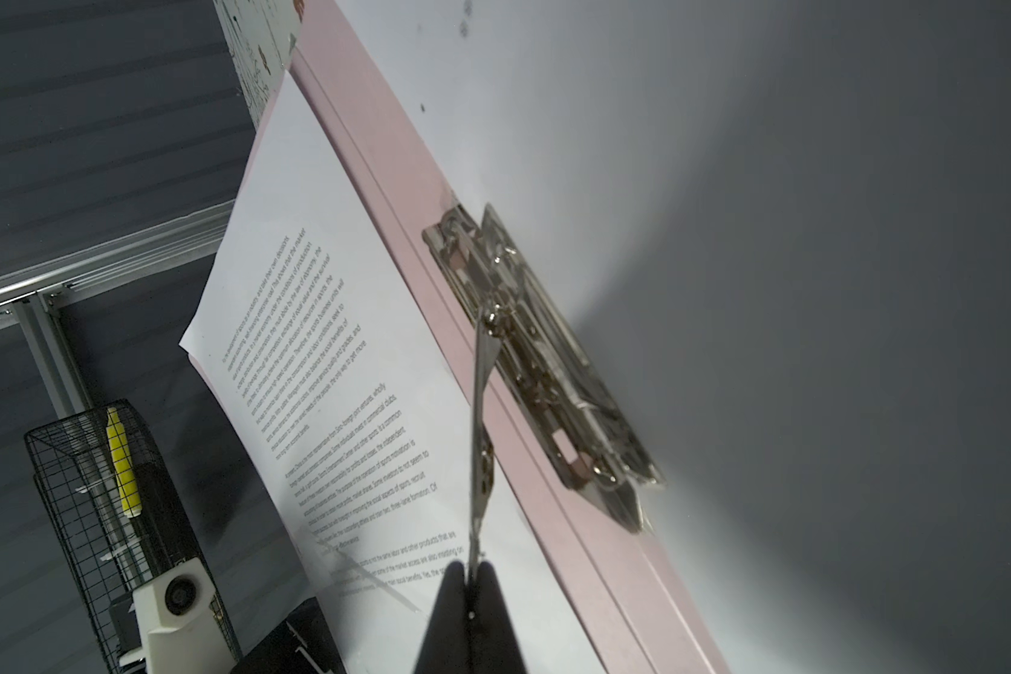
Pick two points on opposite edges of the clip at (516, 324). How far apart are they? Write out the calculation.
True span ≈ 8.8 cm
Edges: (446, 212), (643, 528)
Apparent span = √((643 − 446)² + (528 − 212)²) = 372 px
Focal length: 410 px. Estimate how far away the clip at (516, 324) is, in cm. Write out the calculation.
Distance from the camera = focal length × true span ÷ apparent span = 410 × 8.8 ÷ 372 = 9.7 cm
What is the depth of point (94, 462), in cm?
54.2
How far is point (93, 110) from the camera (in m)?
0.44
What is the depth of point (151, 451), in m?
0.48
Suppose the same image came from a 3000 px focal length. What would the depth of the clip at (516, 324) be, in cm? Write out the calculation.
Distance from the camera = focal length × true span ÷ apparent span = 3000 × 8.8 ÷ 372 = 71.0 cm
